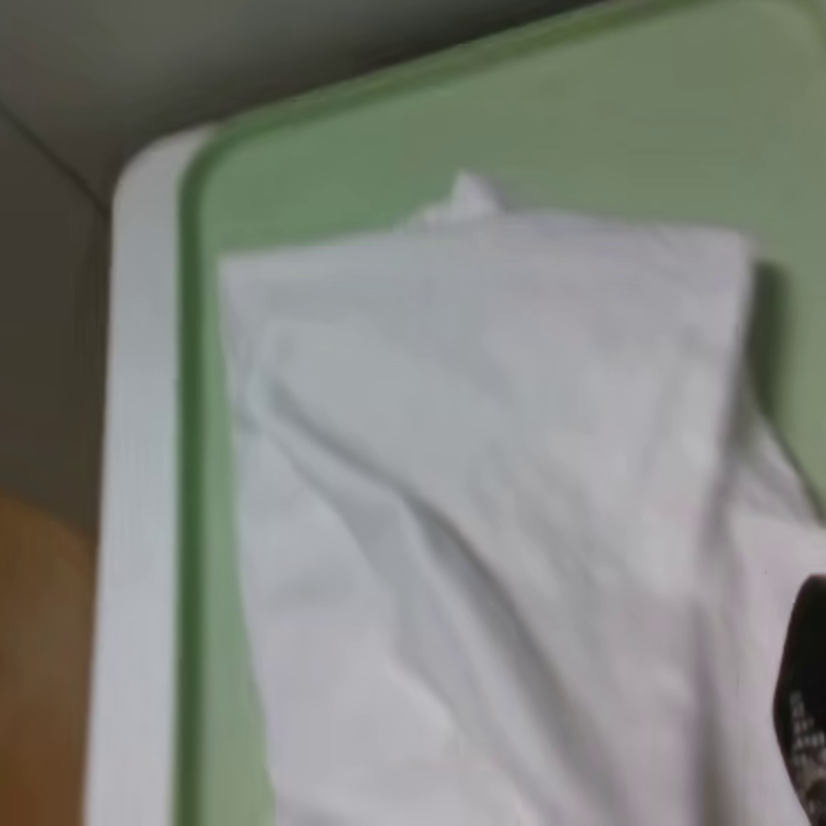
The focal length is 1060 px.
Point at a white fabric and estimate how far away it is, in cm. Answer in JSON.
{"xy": [530, 538], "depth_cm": 35.0}
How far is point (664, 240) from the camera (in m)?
0.367
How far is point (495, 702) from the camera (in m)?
0.338
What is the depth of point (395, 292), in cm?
40.3
